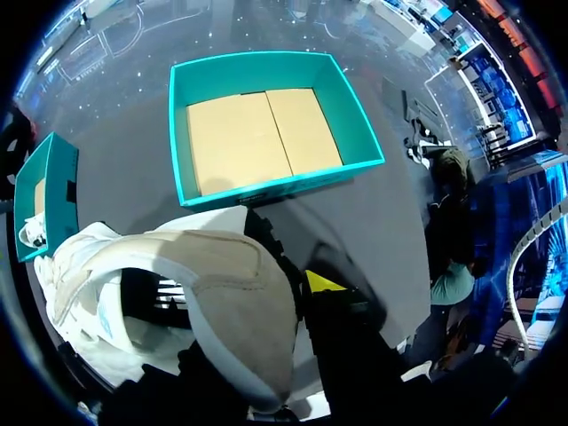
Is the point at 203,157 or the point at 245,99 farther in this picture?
the point at 245,99

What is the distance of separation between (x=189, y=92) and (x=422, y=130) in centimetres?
249.6

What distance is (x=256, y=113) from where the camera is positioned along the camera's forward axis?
1.384ft

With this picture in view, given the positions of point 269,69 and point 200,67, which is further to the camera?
point 269,69

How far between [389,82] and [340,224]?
2.468 meters

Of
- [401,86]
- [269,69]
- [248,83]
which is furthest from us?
[401,86]

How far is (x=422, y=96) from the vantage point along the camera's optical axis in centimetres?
200.5

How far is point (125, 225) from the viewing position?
314 millimetres

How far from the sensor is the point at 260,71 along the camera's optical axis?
35.7 cm

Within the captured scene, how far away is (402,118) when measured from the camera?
5.602 feet

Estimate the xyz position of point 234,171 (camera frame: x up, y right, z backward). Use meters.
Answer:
(0.071, -0.110, -0.389)

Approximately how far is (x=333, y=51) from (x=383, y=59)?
41.16 inches

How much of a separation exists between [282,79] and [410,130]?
2.020 meters

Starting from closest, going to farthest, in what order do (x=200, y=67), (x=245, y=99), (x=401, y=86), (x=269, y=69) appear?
(x=200, y=67)
(x=269, y=69)
(x=245, y=99)
(x=401, y=86)

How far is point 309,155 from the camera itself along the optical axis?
1.440ft

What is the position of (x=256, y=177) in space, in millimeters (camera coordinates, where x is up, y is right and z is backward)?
(58, -64, -399)

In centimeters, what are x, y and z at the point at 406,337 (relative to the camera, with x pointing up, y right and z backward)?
(-48.8, 44.5, -45.2)

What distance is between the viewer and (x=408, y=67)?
82.78 inches

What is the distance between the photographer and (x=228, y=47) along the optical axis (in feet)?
4.210

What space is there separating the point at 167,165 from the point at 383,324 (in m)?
0.733

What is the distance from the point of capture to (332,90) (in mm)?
398

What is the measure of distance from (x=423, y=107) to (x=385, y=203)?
2.632 m

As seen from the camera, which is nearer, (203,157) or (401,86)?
(203,157)
